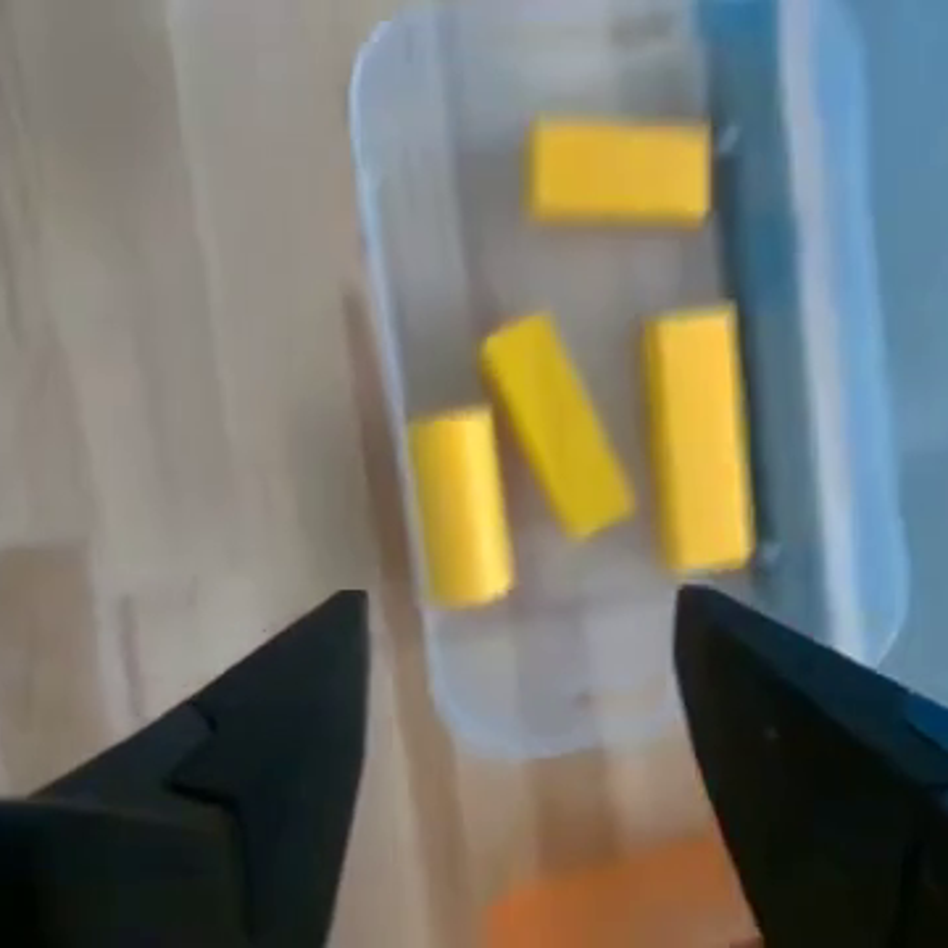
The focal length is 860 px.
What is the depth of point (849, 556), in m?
0.330
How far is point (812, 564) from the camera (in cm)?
32.0
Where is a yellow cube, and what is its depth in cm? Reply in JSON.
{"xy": [620, 172], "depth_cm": 28.5}
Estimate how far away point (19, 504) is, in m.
0.280
